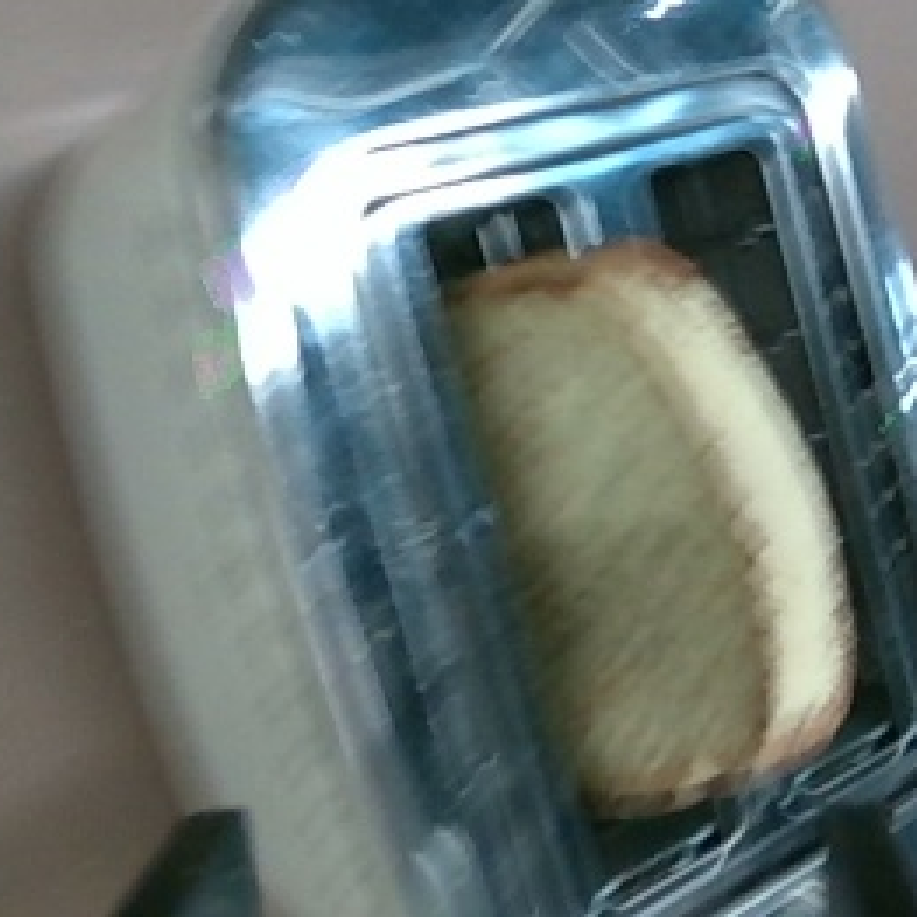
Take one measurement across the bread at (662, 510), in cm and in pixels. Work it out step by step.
Physical size: about 11.1 cm
Edges: (601, 248), (729, 797)
Size in pixels = sqrt((729 - 601)^2 + (797 - 248)^2) = 564 px
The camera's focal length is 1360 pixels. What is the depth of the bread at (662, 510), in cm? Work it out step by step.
Depth = focal length * physical size / size in pixels = 1360 * 11.1 / 564 = 26.8 cm
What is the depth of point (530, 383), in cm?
25.9
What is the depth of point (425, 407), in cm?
24.4
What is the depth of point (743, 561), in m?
0.241
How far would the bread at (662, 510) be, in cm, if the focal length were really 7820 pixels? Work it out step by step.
Depth = focal length * physical size / size in pixels = 7820 * 11.1 / 564 = 153.9 cm
